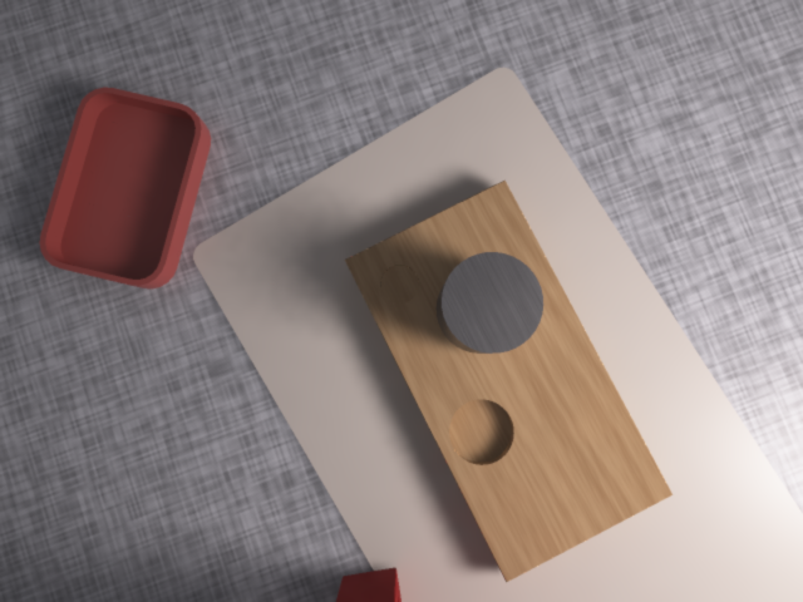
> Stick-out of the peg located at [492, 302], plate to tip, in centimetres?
5.3 cm.
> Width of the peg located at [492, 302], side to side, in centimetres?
5.5 cm.
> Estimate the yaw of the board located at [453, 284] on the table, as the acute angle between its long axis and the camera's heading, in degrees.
24°.
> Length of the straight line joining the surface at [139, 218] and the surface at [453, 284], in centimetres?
22.1 cm.
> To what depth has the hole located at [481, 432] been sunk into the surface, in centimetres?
0.9 cm.
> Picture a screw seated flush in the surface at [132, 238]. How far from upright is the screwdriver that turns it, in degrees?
0°.
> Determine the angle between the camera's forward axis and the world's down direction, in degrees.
5°.
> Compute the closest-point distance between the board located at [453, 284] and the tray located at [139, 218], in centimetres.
11.0 cm.
